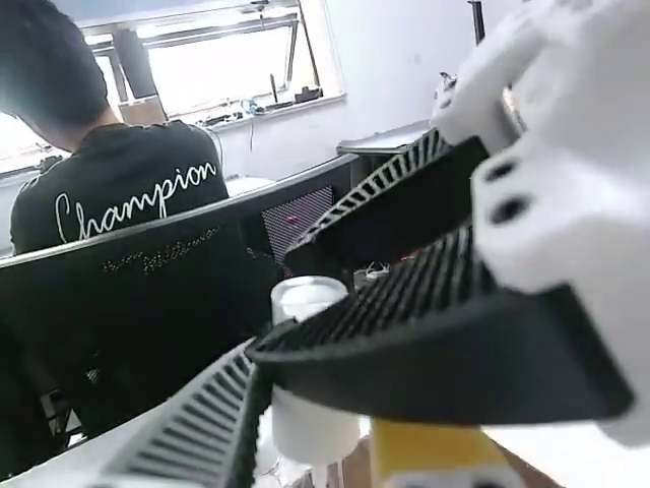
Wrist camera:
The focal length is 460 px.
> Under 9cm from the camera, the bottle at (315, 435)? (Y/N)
N.
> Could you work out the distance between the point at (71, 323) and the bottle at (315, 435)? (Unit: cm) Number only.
54.0
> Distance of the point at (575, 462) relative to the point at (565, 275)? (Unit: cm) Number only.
30.0
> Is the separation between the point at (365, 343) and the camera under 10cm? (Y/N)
Y.
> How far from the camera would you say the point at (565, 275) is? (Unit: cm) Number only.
6.3
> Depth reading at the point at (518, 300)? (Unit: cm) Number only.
6.5
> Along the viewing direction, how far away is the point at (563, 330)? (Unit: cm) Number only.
6.5
